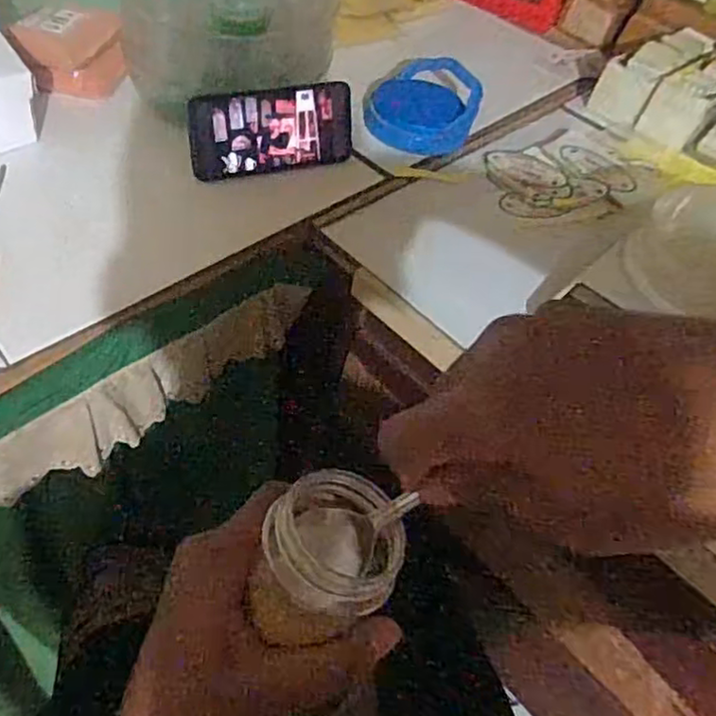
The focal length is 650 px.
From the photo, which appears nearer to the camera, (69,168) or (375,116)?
(69,168)

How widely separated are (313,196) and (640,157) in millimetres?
396

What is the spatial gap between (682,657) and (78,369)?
50.9cm

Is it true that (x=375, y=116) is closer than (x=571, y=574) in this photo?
No

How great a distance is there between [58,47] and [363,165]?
0.34 m

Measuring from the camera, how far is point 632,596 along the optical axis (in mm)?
577

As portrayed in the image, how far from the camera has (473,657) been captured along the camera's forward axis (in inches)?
24.12

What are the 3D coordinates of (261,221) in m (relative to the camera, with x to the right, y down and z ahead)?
(-0.091, -0.127, 0.579)

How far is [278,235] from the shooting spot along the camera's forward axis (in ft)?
1.85

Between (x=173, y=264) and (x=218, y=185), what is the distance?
113 mm

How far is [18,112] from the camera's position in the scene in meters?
0.54

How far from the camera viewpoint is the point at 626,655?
2.021 ft

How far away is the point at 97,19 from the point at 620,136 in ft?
1.96

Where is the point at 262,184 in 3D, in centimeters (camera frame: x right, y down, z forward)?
(-9.6, -17.0, 61.1)

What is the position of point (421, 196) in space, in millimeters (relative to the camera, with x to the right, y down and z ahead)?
(56, -162, 647)

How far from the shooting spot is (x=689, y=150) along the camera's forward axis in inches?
30.47

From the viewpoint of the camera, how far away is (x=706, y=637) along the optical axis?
1.783ft

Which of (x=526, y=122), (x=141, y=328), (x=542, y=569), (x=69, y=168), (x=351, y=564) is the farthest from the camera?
(x=526, y=122)

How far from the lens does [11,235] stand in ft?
1.65

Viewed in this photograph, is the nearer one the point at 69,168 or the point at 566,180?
the point at 69,168

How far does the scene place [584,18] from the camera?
897 mm

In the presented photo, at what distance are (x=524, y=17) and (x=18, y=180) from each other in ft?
2.46

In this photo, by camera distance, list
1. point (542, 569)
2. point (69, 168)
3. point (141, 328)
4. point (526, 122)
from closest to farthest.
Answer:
point (141, 328), point (69, 168), point (542, 569), point (526, 122)
